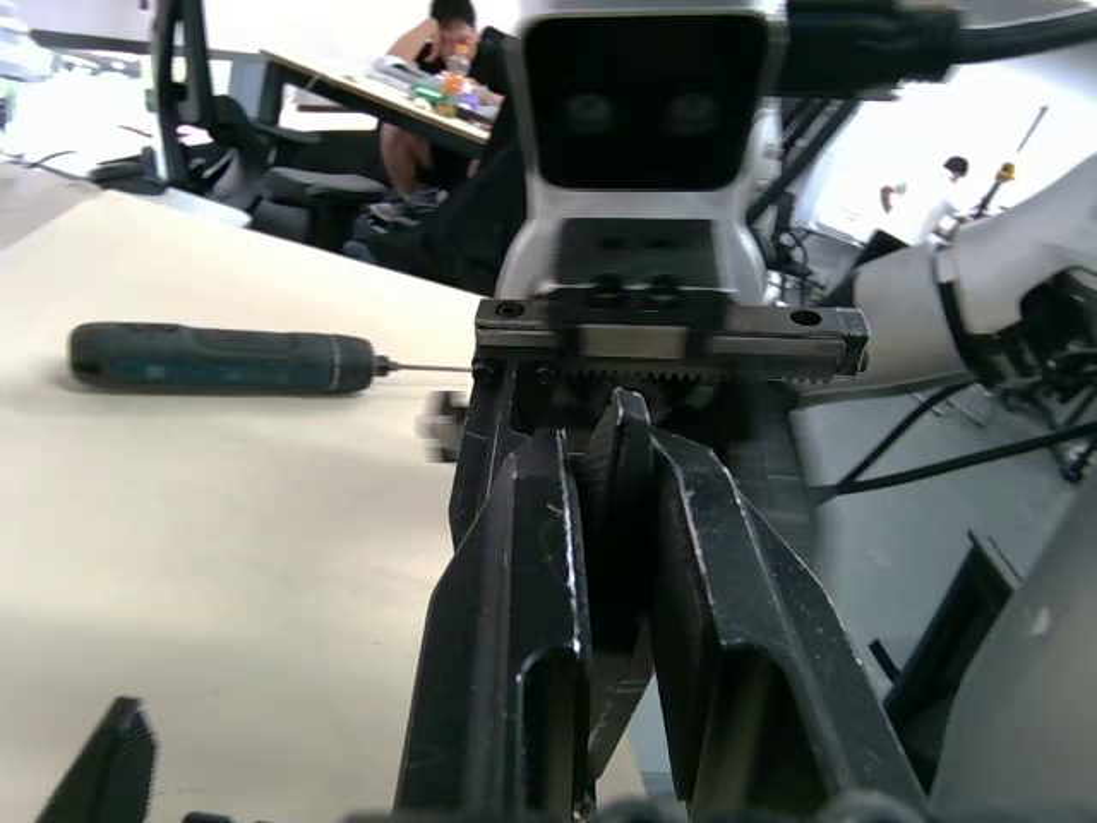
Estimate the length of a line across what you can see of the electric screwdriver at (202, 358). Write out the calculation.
Real span ≈ 19.2 cm
Endpoints: (67, 356), (396, 363)
Span in the image = √((396 − 67)² + (363 − 356)²) = 329 px
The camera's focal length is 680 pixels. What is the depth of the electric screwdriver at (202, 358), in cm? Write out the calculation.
Depth = focal length × real span ÷ span in the image = 680 × 19.2 ÷ 329 = 39.7 cm
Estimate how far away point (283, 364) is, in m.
0.412
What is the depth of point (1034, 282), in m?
0.245
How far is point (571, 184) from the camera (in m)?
0.146
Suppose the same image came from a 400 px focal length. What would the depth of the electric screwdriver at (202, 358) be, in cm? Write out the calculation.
Depth = focal length × real span ÷ span in the image = 400 × 19.2 ÷ 329 = 23.3 cm
